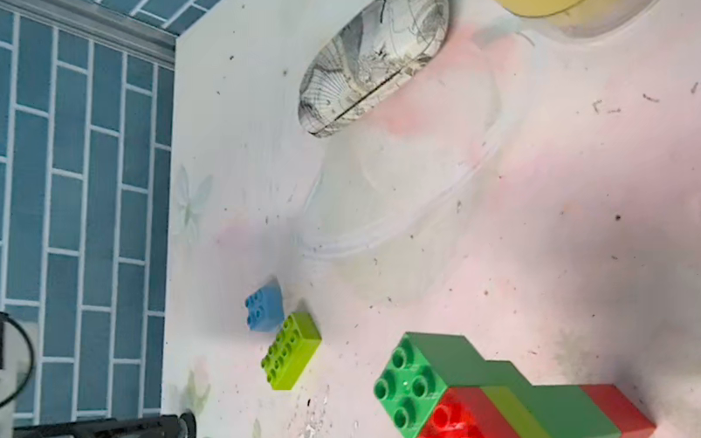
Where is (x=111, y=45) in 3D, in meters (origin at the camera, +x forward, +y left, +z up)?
(0.883, 0.321, 0.209)

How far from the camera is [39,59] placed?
0.829 metres

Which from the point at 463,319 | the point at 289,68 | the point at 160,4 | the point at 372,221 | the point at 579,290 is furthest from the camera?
the point at 160,4

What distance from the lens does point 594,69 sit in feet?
1.162

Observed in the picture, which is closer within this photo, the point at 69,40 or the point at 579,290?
the point at 579,290

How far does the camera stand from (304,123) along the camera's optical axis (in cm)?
53.0

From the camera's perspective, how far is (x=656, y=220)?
0.305 metres

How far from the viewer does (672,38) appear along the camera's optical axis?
31.9cm

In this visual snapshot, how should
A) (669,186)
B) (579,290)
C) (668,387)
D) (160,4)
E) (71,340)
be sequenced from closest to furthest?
(668,387), (669,186), (579,290), (71,340), (160,4)

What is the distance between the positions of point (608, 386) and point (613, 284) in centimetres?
5.4

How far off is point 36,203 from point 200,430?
348mm

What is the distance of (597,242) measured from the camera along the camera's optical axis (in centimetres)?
32.8

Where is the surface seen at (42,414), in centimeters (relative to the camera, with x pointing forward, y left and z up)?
(73.9, 38.2, -23.3)

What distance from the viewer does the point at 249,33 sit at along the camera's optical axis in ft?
2.325

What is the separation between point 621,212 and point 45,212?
2.341 ft

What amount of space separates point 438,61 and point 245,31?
0.326 metres

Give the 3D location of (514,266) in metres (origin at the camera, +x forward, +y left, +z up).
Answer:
(0.370, -0.106, -0.030)

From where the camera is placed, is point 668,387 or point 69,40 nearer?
point 668,387

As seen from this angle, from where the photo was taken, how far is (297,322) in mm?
521

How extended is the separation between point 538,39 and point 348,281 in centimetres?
22.4

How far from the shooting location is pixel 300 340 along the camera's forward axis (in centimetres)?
51.7

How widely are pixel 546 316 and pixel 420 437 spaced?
0.157m

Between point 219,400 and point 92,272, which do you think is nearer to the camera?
point 219,400
